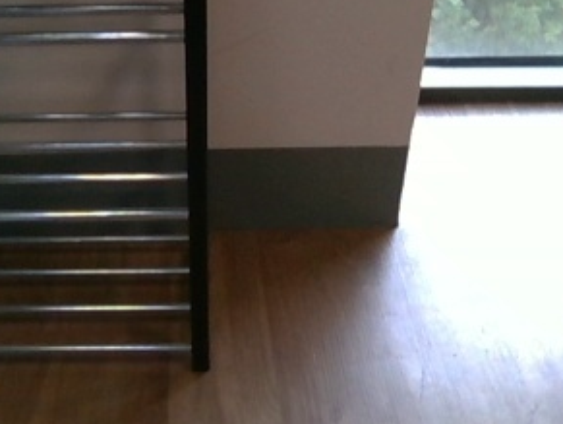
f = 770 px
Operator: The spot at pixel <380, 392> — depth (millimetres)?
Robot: Roughly 799 millimetres from the viewpoint.
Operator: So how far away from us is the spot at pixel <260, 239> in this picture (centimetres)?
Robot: Roughly 99.9 centimetres.
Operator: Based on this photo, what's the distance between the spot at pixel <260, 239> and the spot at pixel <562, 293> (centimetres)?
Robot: Looks like 36.4 centimetres.
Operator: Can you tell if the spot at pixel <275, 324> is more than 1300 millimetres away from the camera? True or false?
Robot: False.
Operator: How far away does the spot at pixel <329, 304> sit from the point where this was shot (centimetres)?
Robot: Maybe 90.2 centimetres.
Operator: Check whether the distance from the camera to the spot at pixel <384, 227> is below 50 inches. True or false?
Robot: True.
